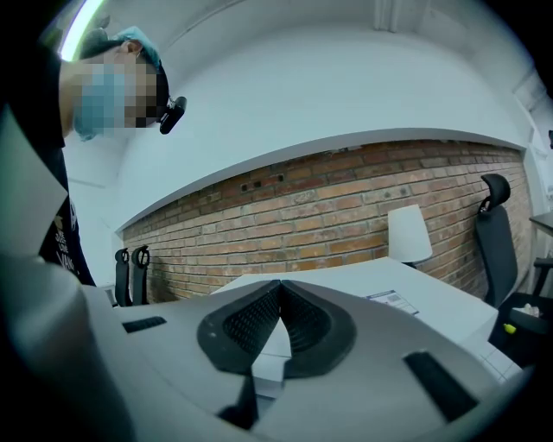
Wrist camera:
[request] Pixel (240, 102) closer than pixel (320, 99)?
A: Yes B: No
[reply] B
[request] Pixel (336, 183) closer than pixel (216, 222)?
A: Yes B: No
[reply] A
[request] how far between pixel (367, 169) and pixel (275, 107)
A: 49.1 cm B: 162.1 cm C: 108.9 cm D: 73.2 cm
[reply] A
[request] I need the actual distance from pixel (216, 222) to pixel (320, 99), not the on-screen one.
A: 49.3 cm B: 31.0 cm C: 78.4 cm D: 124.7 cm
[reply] C
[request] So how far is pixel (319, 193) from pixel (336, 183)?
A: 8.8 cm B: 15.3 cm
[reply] A
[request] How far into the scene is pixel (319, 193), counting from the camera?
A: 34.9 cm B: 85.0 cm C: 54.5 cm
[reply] C
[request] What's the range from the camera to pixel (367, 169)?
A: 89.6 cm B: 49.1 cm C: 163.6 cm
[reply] B
